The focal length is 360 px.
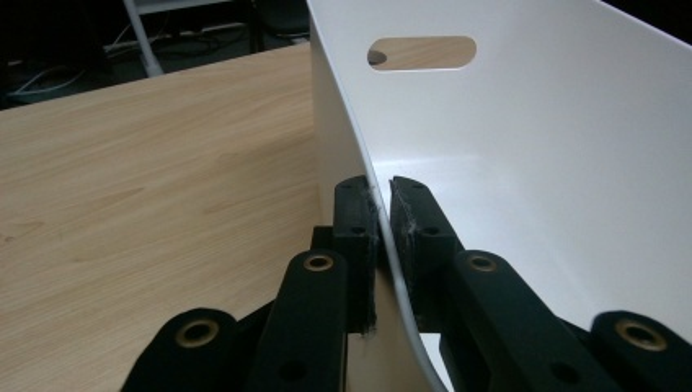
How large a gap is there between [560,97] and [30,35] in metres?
1.928

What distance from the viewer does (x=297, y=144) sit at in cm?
34.5

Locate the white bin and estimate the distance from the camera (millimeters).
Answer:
[521, 147], 294 millimeters

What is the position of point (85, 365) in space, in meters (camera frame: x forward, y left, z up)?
(0.198, 0.147, -0.095)

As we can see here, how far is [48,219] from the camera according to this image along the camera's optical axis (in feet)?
0.888

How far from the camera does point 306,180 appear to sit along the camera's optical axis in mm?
309

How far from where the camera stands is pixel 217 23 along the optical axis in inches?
79.99

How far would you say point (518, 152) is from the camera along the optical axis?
0.973 feet

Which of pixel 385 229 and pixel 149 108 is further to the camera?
pixel 149 108

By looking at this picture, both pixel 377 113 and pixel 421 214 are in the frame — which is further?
pixel 377 113

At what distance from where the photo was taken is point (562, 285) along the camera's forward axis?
0.780 feet

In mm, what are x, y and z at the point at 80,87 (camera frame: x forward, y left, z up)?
(1537, 1160, 478)

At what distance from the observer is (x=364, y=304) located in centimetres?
8.0

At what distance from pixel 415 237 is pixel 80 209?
30.2 cm

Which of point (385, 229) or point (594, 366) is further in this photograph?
point (385, 229)

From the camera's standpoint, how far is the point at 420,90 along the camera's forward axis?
0.294 m

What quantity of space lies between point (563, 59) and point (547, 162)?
0.075 metres

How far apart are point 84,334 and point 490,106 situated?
0.337 m
